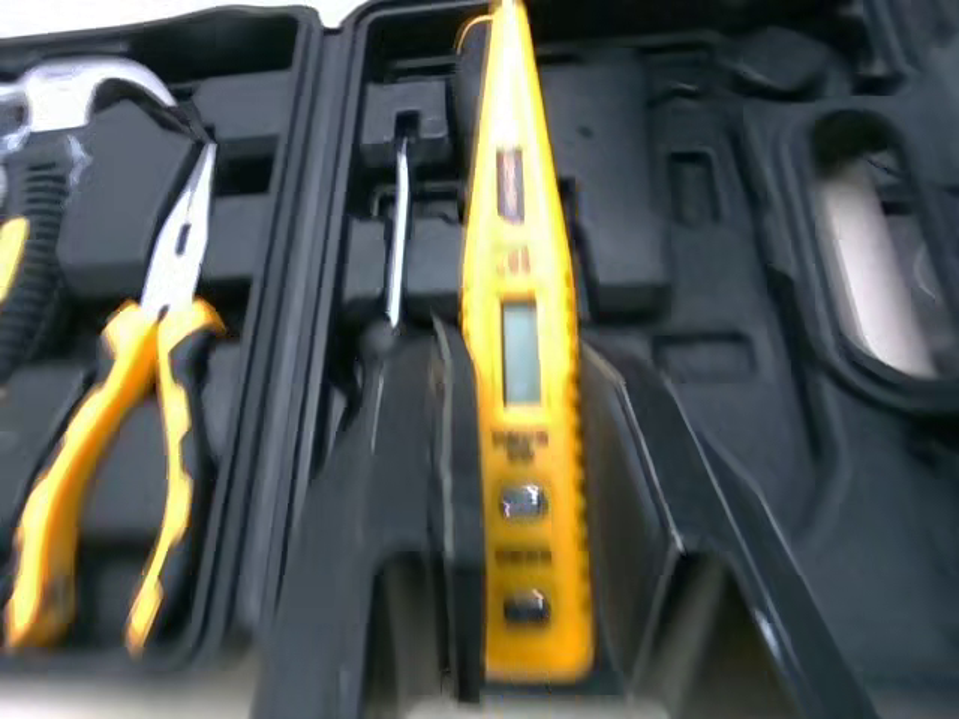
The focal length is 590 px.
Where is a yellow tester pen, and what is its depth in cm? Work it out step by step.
Pixel: (517, 307)
Endpoints: (467, 344), (577, 338)
Apparent size = sqrt((577 - 467)^2 + (344 - 338)^2) = 110 px
Physical size ≈ 1.7 cm
Depth = focal length * physical size / apparent size = 590 * 1.7 / 110 = 9.1 cm
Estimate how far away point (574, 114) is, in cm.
19.4
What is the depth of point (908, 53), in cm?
17.4
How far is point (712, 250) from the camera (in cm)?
17.4
